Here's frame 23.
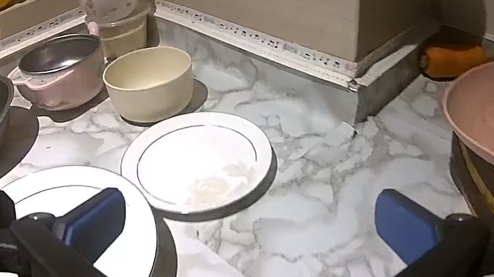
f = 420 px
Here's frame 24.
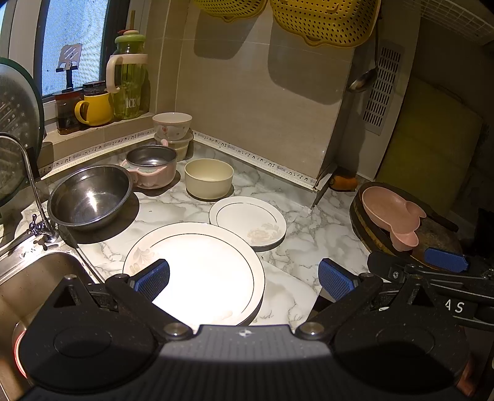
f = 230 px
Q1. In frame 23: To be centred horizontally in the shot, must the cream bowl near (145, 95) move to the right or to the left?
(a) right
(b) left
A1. (a)

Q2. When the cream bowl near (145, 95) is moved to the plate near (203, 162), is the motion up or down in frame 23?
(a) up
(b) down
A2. (b)

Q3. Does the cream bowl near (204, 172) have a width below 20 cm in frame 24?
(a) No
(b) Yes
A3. (b)

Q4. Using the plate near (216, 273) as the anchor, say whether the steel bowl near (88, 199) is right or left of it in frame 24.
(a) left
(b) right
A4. (a)

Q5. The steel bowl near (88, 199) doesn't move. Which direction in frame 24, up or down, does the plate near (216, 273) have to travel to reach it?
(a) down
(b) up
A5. (b)

